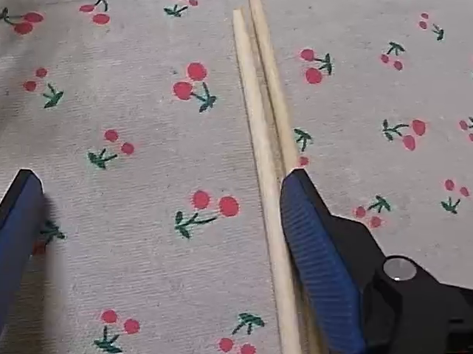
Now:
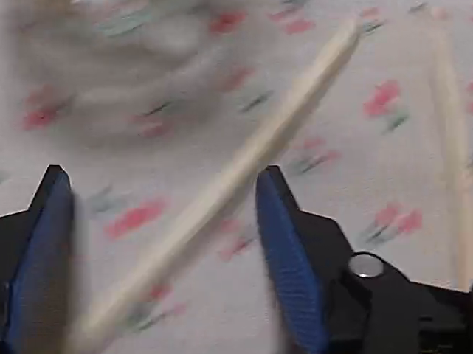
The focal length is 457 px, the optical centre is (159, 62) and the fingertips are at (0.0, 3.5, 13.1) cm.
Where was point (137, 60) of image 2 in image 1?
out of view
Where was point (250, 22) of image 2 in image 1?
[50, 20]
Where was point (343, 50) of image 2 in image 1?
[148, 35]
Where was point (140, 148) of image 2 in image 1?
out of view
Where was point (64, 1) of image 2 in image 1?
out of view
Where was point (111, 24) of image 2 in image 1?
out of view
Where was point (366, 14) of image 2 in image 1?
out of view
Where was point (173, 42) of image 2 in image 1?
out of view
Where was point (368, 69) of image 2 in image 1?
[176, 51]
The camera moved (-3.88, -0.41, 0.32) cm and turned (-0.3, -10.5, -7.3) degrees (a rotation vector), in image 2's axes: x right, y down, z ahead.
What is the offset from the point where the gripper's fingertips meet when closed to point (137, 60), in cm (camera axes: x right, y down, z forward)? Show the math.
Match in image 1: out of view, so can't triangulate
Depth ~ 15.2 cm
Right of the camera = (x - centre x) * depth / focal length = (137 - 159) * 15.2 / 457 = -0.7 cm
Down from the camera = (y - centre y) * depth / focal length = (60 - 62) * 15.2 / 457 = -0.1 cm
Offset = (right, down, depth) - fingertips = (-0.7, -0.1, 15.2) - (0.0, 3.5, 13.1) = (-0.7, -3.6, 2.1) cm
If I closed now, would that point be between the fingertips? no
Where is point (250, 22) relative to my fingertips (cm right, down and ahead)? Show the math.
Match in image 1: (50, 20)
Lens distortion: small
Corrected for the turn = (50, 20) rotated by (0.3, 10.5, 7.3) degrees = (142, 11)
Parallax in x = 142 - 250 = -108 px
Pixels from centre = 142 - 159 = -17 px
Depth = (focal length * move right - pixels from centre * move ahead) / parallax = (457 * (-3.88) - (-17) * 0.32) / (-108) = (-1773.16 - (-5.44)) / (-108) = -1767.72 / (-108) = 16.4 cm
Right of the camera = (x - centre x) * depth / focal length = (250 - 159) * 16.4 / 457 = 3.3 cm
Down from the camera = (y - centre y) * depth / focal length = (22 - 62) * 16.4 / 457 = -1.4 cm
Offset = (right, down, depth) - fingertips = (3.3, -1.4, 16.4) - (0.0, 3.5, 13.1) = (3.3, -4.9, 3.3) cm
If I closed now, would that point be between the fingertips? no
